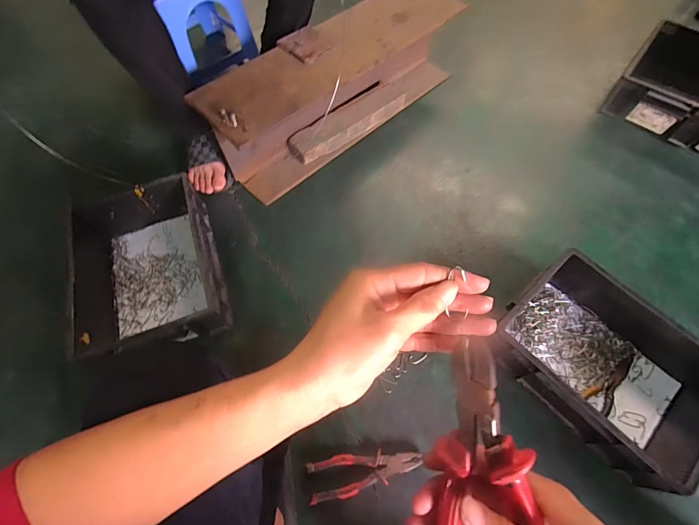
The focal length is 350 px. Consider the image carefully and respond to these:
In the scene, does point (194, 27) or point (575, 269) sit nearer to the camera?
point (575, 269)

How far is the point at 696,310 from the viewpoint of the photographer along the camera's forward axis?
0.73 meters

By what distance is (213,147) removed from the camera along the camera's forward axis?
0.84 meters

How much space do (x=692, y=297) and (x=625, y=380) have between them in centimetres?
26.4

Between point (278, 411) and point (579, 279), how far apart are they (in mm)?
763

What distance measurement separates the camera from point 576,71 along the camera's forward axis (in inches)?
46.73

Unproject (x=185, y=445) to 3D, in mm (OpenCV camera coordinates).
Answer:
(-93, 104, 196)

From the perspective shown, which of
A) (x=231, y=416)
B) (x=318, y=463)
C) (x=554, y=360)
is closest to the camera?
(x=231, y=416)

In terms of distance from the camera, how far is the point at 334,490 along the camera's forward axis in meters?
0.57

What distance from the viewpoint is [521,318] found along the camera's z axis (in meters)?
0.70

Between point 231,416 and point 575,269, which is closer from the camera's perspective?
point 231,416

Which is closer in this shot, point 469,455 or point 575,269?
point 469,455

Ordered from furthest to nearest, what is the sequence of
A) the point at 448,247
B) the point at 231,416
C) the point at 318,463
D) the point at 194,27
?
the point at 194,27
the point at 448,247
the point at 318,463
the point at 231,416

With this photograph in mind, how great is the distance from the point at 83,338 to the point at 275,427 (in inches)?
22.55

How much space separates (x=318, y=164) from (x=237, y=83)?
0.26 m

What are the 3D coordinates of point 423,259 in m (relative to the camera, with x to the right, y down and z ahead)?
(0.170, -0.006, 0.797)

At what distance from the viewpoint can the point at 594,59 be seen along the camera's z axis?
1.18m

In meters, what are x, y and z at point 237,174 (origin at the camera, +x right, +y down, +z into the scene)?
(-0.272, -0.213, 0.845)

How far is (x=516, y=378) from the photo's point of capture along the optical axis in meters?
0.63

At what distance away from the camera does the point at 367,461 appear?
582mm

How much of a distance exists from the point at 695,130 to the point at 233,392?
4.104 ft

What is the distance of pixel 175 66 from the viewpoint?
73.9 cm

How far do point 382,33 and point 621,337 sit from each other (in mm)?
860
